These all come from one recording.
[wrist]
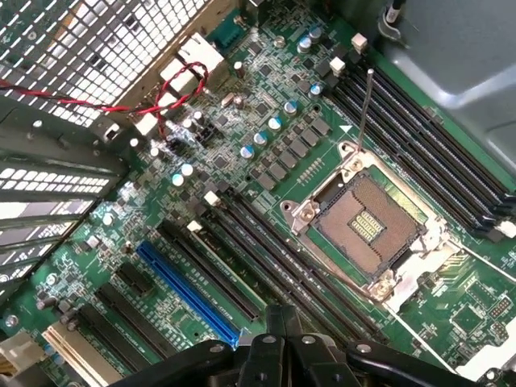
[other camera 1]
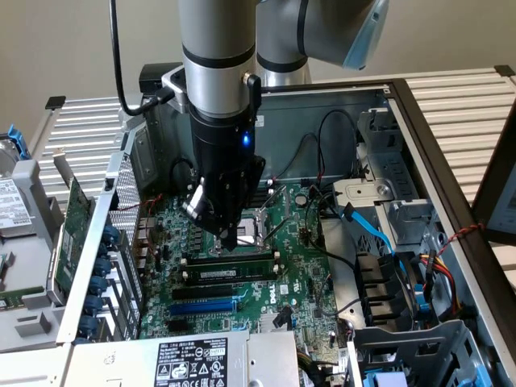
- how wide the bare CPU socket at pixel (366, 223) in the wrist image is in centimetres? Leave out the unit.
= 5.8
